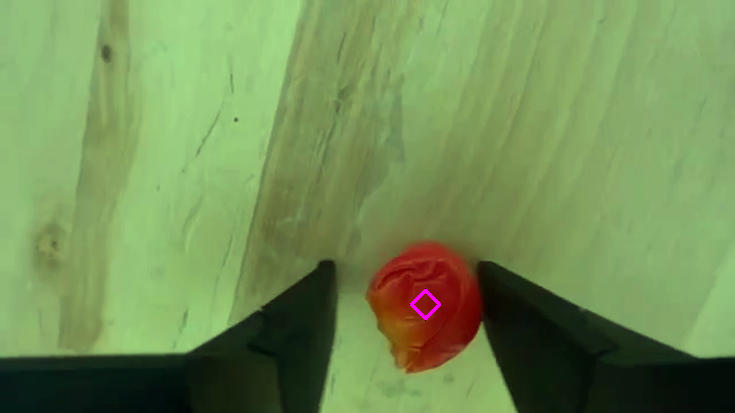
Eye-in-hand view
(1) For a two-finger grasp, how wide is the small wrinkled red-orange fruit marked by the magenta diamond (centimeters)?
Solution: Around 2.6cm
